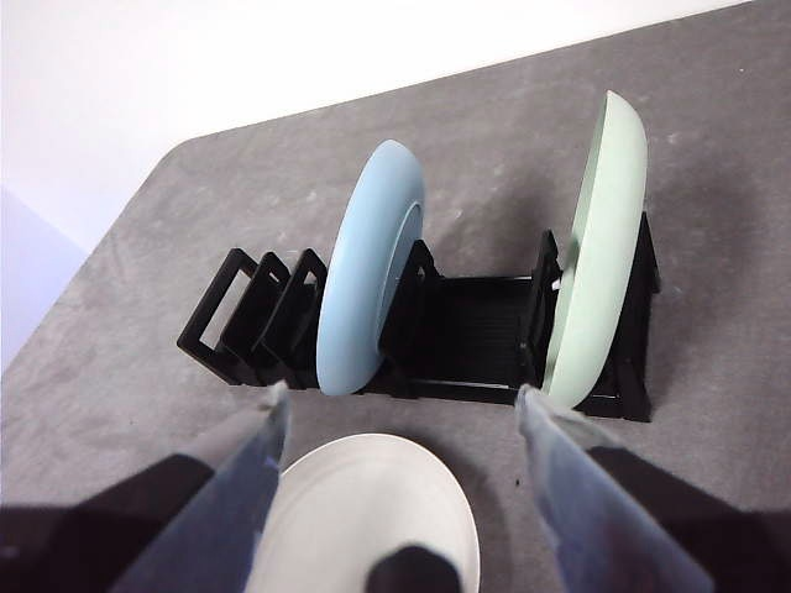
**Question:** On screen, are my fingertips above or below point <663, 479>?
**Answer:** Above

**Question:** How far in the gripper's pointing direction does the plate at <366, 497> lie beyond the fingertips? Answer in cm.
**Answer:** 21.8 centimeters

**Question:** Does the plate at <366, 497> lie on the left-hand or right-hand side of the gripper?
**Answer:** Left

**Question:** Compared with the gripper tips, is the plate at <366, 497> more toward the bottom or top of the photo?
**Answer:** Bottom

